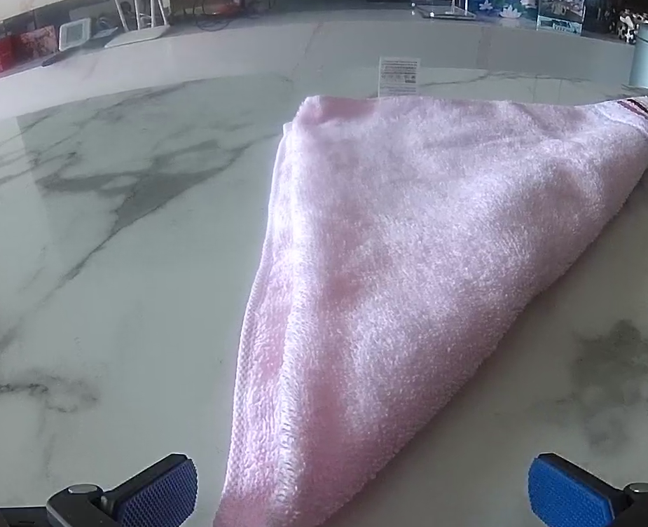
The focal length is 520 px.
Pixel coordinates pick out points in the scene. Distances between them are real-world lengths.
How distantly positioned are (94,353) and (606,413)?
0.681 ft

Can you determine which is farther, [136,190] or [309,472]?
[136,190]

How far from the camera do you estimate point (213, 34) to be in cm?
139.6

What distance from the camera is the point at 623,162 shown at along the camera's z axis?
0.278 metres

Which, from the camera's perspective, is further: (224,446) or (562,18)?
(562,18)

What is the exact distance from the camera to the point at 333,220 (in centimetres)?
23.3

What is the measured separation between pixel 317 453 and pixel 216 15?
170.2 cm

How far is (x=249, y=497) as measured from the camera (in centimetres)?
13.3

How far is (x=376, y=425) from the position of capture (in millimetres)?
147

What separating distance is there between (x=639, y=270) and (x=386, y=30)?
1.344 meters

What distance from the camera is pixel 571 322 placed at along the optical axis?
0.206 meters

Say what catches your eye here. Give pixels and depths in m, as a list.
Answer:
- small white label card (400, 76): 0.370 m
- pink towel (424, 268): 0.200 m
- white marble table (73, 303): 0.238 m

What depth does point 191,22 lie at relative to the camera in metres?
1.510

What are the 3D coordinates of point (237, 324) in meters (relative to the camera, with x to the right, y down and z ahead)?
(-0.037, 0.025, 0.218)

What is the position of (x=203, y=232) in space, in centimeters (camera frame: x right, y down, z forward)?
(-6.6, -1.8, 28.2)

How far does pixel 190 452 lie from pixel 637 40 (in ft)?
5.396

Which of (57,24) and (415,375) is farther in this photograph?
(57,24)

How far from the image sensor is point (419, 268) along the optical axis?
20.0 centimetres
